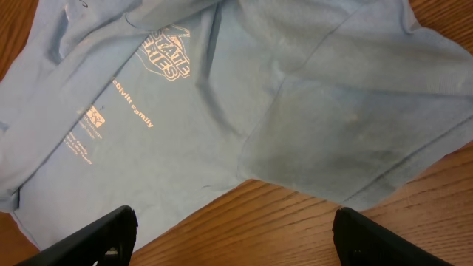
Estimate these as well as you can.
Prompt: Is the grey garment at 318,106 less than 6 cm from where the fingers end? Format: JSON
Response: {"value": false}

